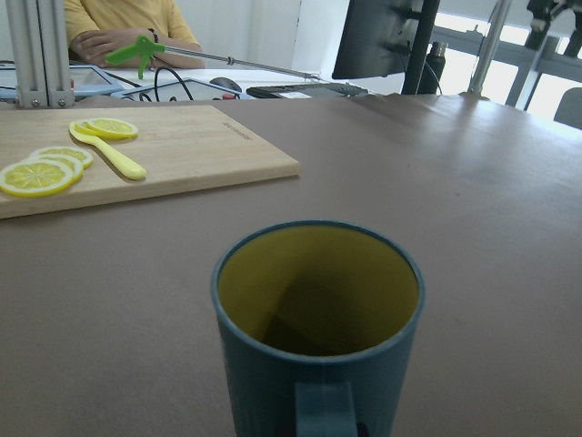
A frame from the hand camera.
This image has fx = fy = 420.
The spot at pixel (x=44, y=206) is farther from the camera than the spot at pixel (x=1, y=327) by 10.6 centimetres.
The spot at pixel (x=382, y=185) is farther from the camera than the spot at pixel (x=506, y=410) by 28.6 centimetres.
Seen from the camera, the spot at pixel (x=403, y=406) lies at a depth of 25.8 centimetres.
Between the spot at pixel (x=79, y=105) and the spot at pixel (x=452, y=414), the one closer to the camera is the spot at pixel (x=452, y=414).
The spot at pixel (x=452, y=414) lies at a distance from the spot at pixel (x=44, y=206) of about 35.4 centimetres.
